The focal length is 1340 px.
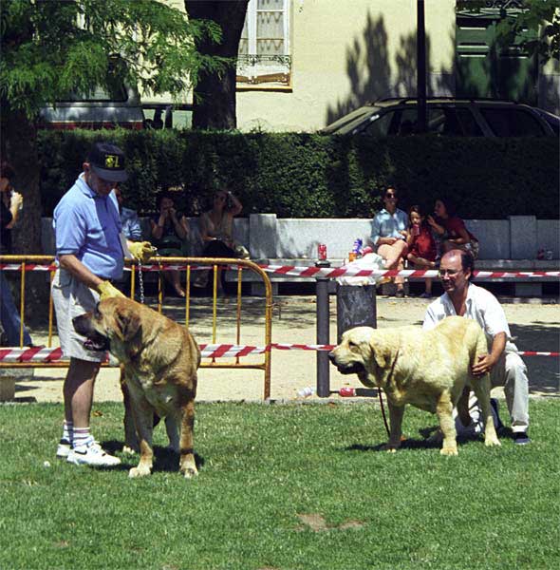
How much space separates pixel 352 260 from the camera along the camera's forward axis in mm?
16984

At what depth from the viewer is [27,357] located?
1059 cm

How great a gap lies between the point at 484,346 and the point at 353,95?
65.5 ft

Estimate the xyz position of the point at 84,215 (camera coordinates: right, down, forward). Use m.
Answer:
(-1.18, -0.42, 8.07)

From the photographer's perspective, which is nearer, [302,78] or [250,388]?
[250,388]

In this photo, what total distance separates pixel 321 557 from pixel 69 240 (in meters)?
2.66

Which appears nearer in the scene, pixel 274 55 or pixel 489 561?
pixel 489 561

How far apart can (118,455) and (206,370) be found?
372 centimetres

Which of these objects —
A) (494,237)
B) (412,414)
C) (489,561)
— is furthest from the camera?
(494,237)

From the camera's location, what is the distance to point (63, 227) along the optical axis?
26.4 feet

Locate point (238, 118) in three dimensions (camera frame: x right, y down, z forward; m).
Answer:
(-0.85, -3.41, 27.41)

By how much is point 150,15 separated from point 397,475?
755cm

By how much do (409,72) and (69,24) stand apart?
15.4 m

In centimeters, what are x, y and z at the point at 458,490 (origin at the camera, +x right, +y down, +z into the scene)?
(101, 117, 759)

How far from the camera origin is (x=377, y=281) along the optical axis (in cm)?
1128

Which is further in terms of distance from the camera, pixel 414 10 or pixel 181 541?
pixel 414 10

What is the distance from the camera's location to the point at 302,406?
10430mm

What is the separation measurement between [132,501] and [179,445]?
944 millimetres

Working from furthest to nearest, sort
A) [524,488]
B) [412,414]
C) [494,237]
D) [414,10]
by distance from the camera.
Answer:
[414,10] > [494,237] > [412,414] > [524,488]

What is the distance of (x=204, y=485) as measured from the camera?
7.70 meters

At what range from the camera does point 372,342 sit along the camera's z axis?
8.17 metres

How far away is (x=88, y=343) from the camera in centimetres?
779

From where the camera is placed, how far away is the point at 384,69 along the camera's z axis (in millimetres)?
28062
